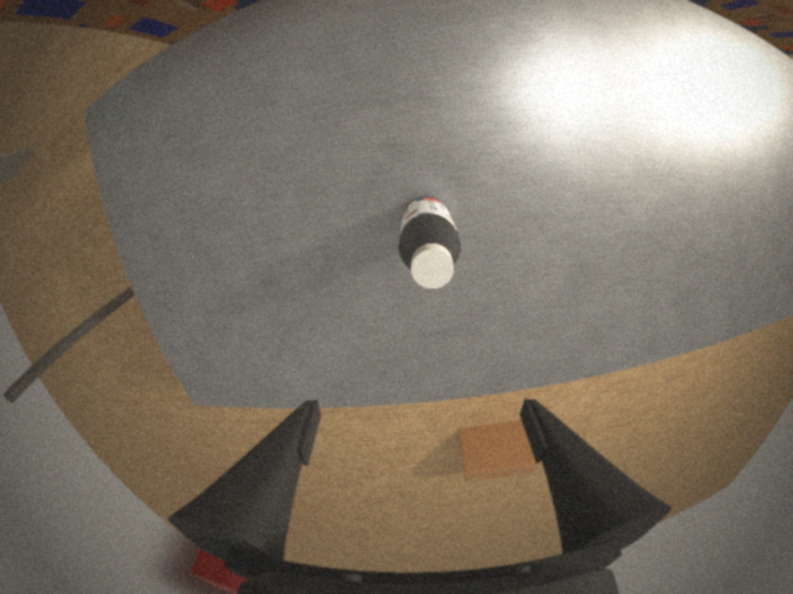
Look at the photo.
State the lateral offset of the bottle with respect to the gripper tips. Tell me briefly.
1.4 cm right.
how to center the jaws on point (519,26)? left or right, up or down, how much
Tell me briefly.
Approximately 12.3 cm right and 24.8 cm up.
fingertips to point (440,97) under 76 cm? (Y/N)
Y
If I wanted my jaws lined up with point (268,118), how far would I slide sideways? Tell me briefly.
From here, 16.8 cm left.
